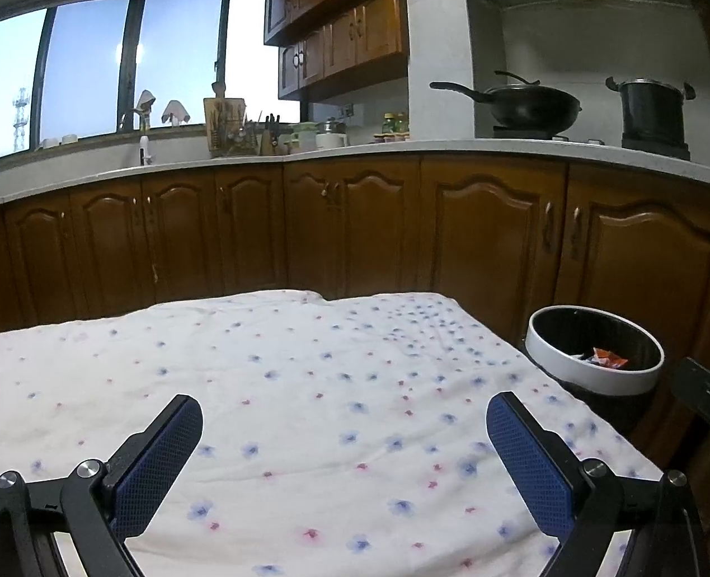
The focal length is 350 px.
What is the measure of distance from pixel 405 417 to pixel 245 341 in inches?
9.07

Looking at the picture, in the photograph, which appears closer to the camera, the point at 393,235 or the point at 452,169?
the point at 452,169

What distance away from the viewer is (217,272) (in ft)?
5.220

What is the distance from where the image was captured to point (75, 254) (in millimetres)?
1134

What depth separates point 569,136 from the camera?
1.038 m

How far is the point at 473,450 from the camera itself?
0.240 meters

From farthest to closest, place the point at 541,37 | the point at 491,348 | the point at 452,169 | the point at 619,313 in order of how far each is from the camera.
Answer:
1. the point at 541,37
2. the point at 452,169
3. the point at 619,313
4. the point at 491,348

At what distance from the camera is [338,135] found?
1.698 m

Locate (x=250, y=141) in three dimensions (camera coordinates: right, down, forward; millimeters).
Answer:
(-612, -878, 1867)

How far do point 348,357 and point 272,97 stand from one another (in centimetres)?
233.5

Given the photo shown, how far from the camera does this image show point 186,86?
1.790m

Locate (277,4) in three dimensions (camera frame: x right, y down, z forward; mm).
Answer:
(-495, -1913, 1695)

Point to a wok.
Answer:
[527, 106]

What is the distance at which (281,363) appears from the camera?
371mm

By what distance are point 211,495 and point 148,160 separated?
1904 mm

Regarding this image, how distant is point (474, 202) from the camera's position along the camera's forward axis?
85.7 centimetres

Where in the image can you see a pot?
(653,111)

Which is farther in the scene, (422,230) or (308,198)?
(308,198)

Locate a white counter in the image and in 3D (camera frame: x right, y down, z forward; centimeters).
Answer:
(415, 150), at (18.1, -40.9, 96.2)

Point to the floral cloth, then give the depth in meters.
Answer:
[303, 433], 0.265 meters

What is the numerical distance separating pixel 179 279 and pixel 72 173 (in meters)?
1.014
